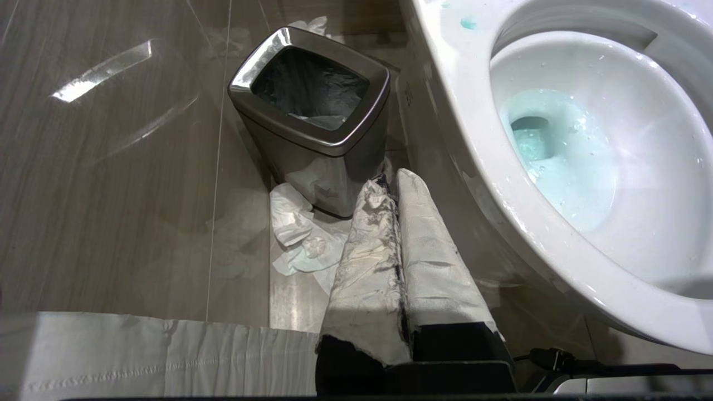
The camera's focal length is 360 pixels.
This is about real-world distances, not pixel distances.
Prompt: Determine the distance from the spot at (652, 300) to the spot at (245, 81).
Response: 57.2 centimetres

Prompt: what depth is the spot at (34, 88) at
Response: 22.5 centimetres

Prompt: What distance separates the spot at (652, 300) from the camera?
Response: 31.4 centimetres

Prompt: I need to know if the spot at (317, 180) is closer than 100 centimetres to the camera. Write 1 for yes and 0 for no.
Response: 1

